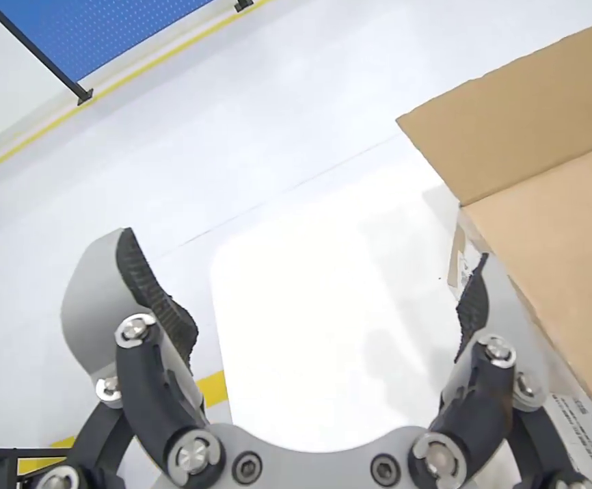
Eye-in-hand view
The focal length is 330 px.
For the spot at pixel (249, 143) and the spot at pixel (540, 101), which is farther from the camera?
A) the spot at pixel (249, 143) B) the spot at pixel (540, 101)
A)
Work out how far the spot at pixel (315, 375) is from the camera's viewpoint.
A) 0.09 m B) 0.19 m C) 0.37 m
C)
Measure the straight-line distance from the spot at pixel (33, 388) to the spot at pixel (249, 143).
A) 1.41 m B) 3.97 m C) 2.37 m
A)
